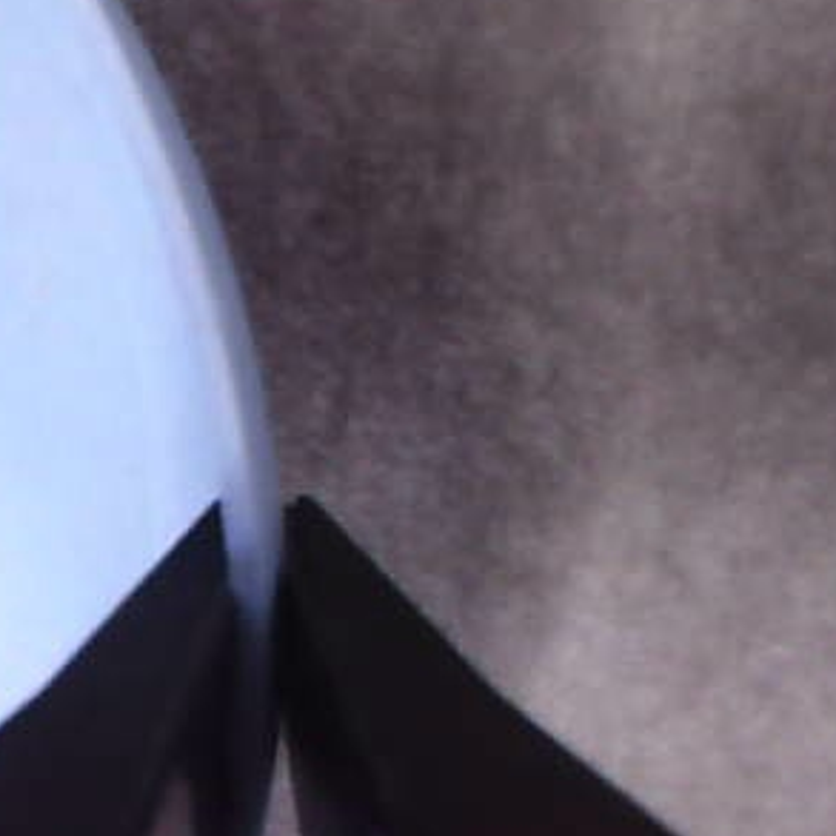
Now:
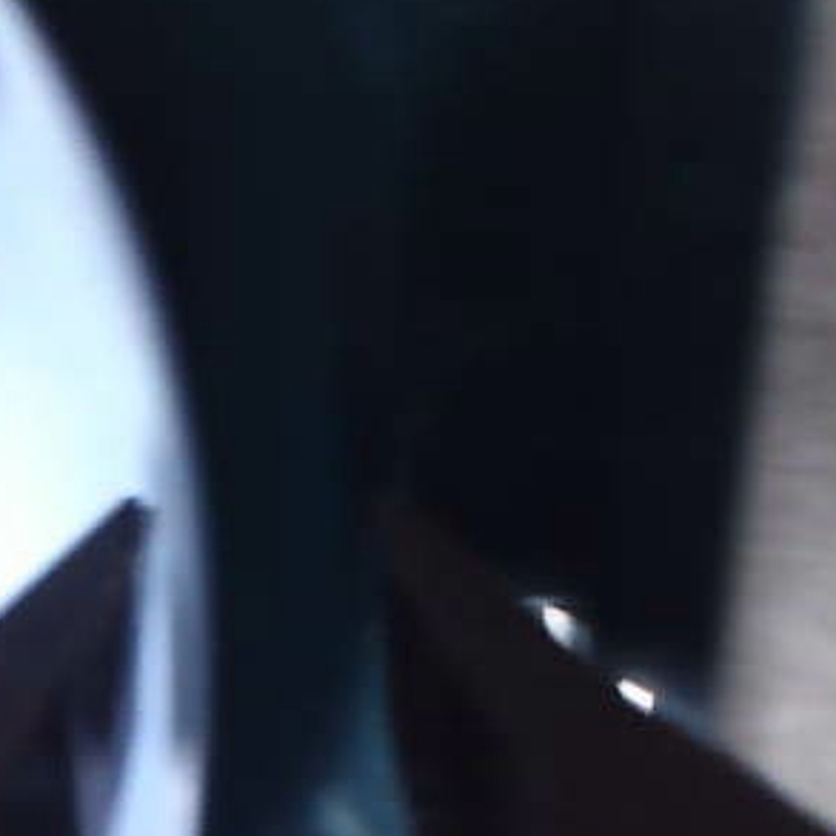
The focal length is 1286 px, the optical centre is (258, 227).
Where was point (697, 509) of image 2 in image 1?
out of view
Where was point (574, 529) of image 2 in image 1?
out of view
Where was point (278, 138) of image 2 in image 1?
out of view
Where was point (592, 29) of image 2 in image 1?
out of view
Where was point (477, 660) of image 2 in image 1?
on the gripper
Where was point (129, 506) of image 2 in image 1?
on the gripper
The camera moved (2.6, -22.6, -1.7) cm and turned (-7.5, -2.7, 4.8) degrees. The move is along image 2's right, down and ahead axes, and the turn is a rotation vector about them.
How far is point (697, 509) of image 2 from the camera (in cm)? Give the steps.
Match in image 1: out of view, so can't triangulate
Estimated depth ≈ 11.4 cm
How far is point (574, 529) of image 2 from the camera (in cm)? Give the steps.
Match in image 1: out of view, so can't triangulate
Estimated depth ≈ 12.0 cm
